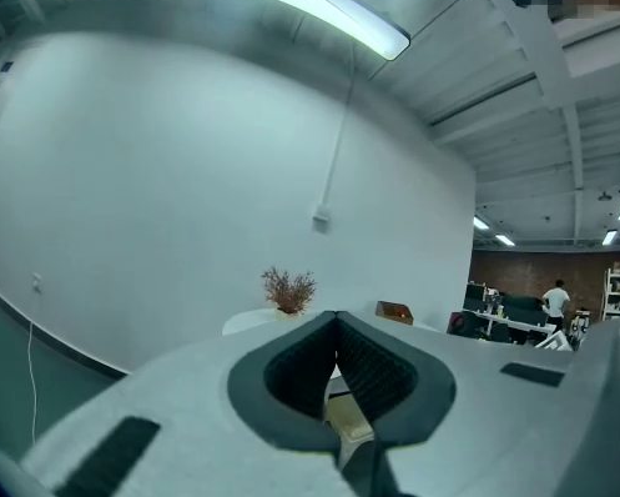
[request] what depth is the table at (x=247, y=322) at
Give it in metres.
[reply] About 0.789 m.
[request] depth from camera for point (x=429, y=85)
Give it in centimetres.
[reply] About 101.1 cm.
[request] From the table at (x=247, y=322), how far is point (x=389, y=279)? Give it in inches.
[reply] About 41.5 in.
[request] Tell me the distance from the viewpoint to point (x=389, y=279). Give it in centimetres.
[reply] About 137.5 cm.
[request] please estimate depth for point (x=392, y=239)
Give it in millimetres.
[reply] About 1359 mm.
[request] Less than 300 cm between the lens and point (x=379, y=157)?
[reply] Yes.
